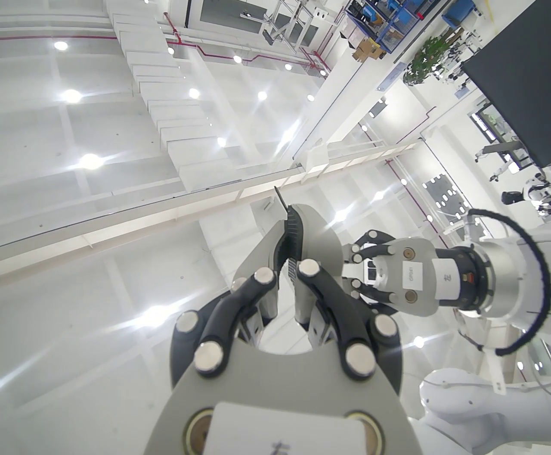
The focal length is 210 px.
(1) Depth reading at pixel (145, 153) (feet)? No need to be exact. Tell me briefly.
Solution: Pixel (145, 153) sits about 17 ft away.
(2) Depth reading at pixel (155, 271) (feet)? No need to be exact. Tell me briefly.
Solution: Pixel (155, 271) sits about 14 ft away.
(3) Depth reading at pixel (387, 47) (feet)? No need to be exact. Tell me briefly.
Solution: Pixel (387, 47) sits about 15 ft away.
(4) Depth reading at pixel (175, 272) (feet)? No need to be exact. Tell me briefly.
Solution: Pixel (175, 272) sits about 15 ft away.
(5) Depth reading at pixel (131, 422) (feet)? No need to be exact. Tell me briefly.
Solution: Pixel (131, 422) sits about 10 ft away.
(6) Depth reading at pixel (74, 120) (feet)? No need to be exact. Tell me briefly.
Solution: Pixel (74, 120) sits about 15 ft away.
